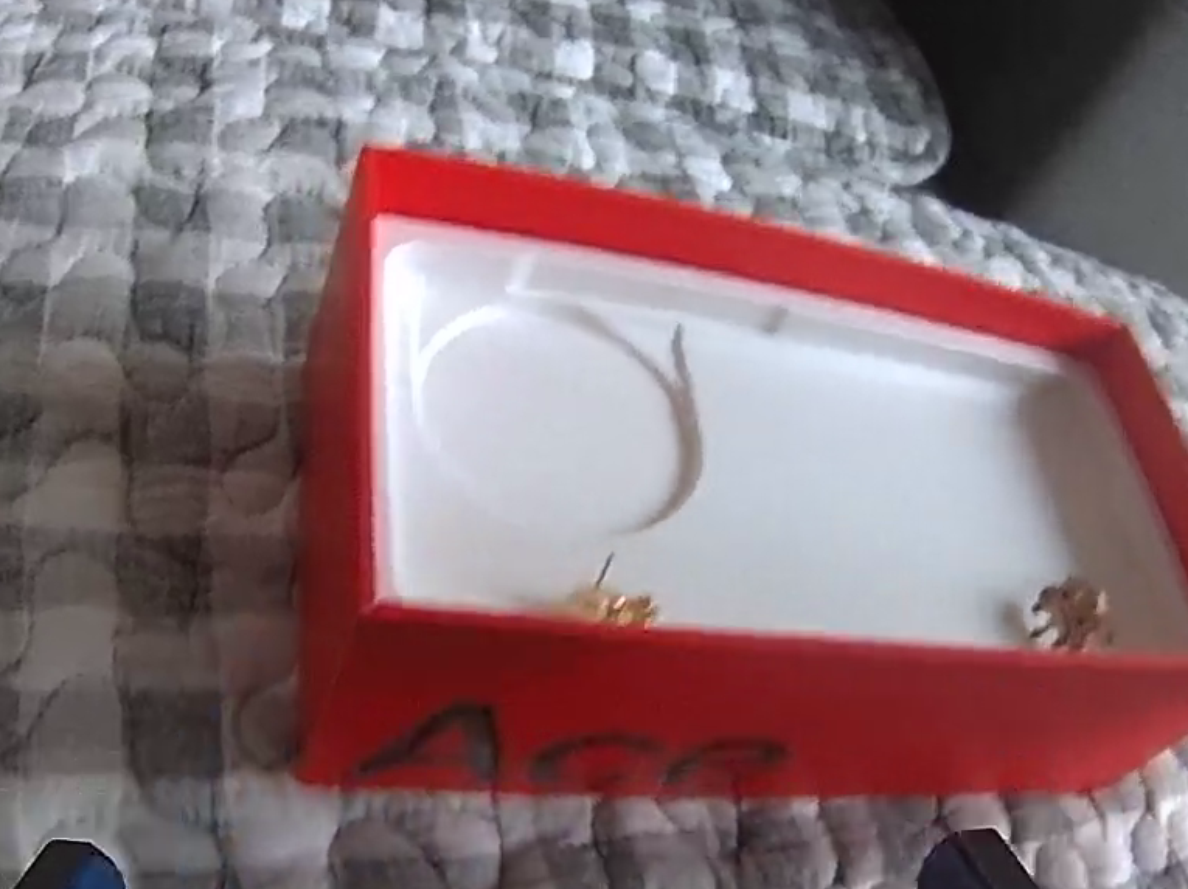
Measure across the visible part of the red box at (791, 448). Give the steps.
Physical size ≈ 10.8 cm
Edge pixels: (777, 799), (801, 232)
Apparent size = √((801 − 777)² + (799 − 232)²) = 568 px
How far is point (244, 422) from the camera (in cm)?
21.8
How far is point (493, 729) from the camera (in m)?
0.17
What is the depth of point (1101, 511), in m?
0.23
